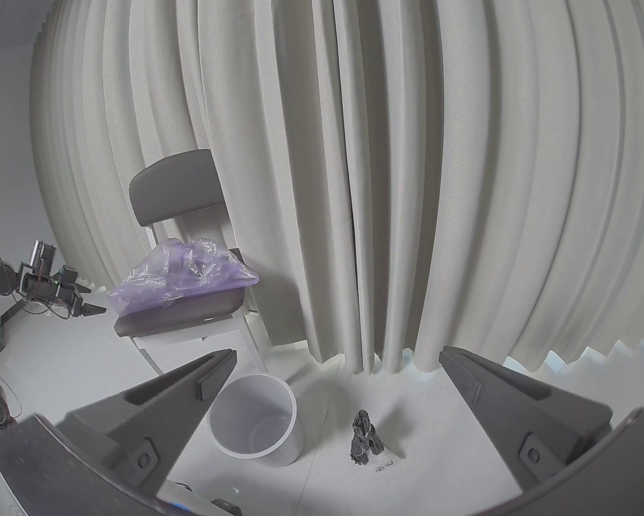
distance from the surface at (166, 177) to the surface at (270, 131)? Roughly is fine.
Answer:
Approximately 434mm.
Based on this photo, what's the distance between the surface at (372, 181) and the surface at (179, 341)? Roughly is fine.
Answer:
Around 636mm, point to point.
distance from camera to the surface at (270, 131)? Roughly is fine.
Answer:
Its depth is about 487mm.
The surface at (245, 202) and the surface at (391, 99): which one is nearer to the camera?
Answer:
I'd say the surface at (391, 99).
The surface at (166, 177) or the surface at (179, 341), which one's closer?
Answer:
Pretty sure it's the surface at (179, 341).
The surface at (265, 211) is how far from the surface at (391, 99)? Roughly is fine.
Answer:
Just about 436mm.
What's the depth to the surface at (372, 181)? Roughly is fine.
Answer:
Around 472mm.
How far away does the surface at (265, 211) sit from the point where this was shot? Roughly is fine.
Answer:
Approximately 617mm.
